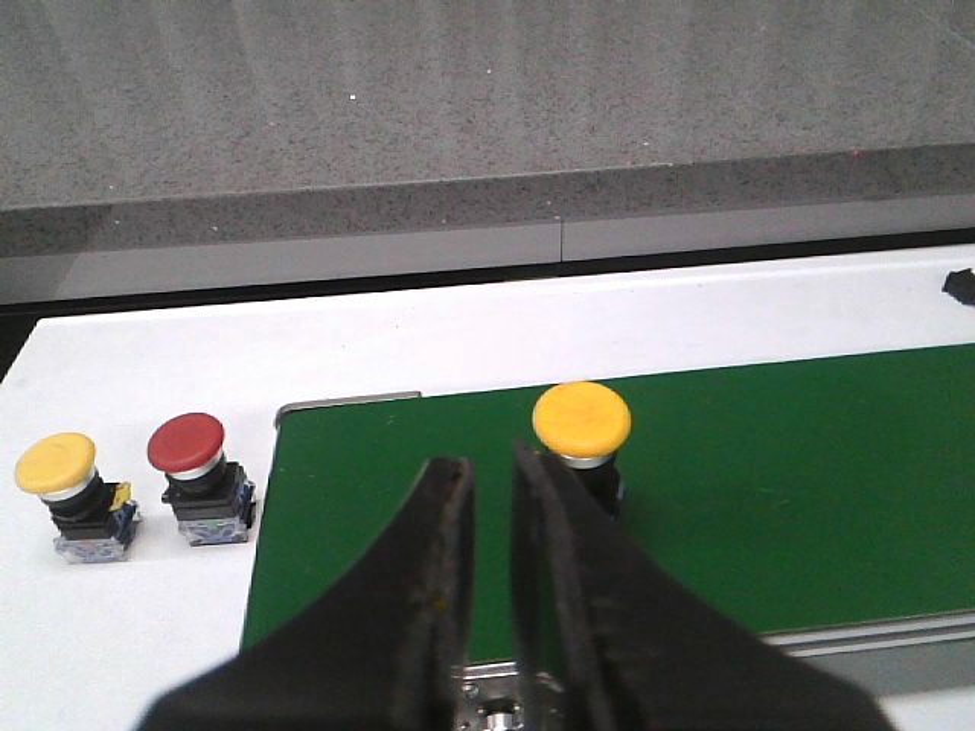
How far does the yellow button located at (581, 419) lie from the point of view of this shot, in centimeters?
=> 30.5
Does the width of the yellow button located at (581, 419) exceed 6 cm? (Y/N)
=> N.
How long would a straight line from the yellow button located at (581, 419) to the green conveyor belt located at (803, 491) be, in centimeters?
=> 12.2
How far away from the viewer does the green conveyor belt sit, in centimeters?
=> 34.8
